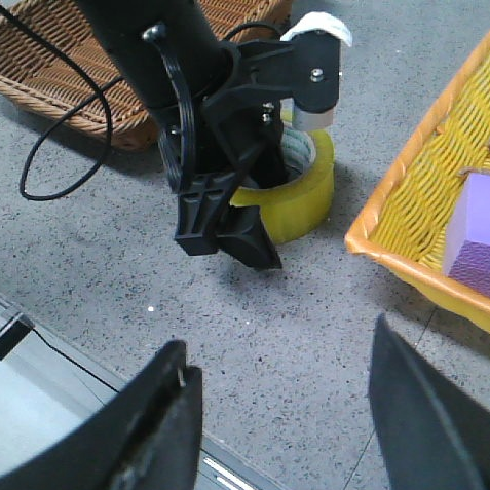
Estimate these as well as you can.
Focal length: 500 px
### The tape at (294, 208): still ahead of the fingertips after they advance 24 inches in the direction they face?
no

### Relative to the gripper, how far over to the left or right is the yellow basket at (400, 226) in inches?
right: 3.2

### hand lined up w/ the tape at (294, 208) to within 1 inch?
no

### How far ahead, along the approach direction, is the yellow basket at (400, 226) from the gripper fingers in inches? Number only.
8.9

